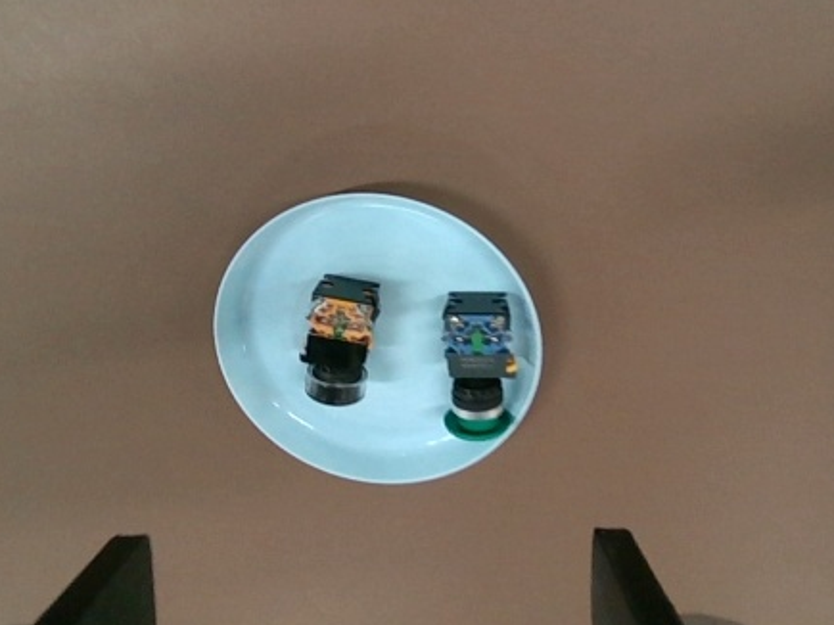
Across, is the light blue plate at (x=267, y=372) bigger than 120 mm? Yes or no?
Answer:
yes
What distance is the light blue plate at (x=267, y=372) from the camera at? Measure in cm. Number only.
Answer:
44
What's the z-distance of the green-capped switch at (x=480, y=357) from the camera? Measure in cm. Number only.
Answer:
39
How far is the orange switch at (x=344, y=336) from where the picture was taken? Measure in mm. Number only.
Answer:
395
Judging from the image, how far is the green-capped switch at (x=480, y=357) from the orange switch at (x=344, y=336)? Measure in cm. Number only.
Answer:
7
